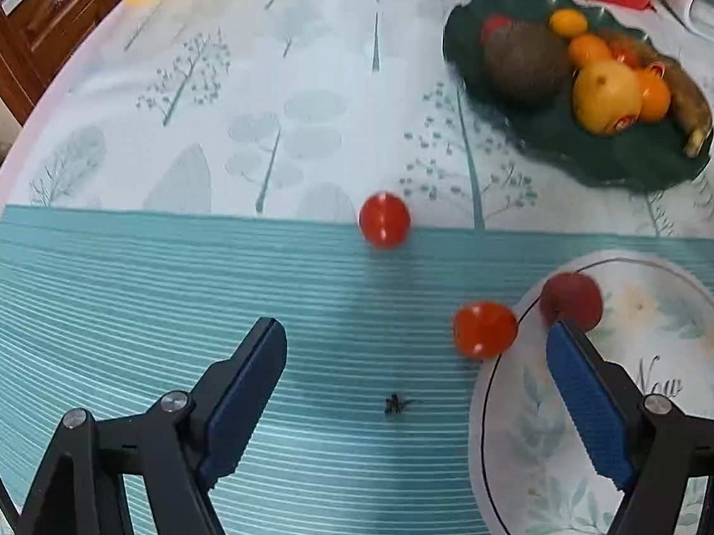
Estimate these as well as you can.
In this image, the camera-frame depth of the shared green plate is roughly 9.7 inches.
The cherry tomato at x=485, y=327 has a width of 1.2 inches.
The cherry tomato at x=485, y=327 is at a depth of 6.5 inches.
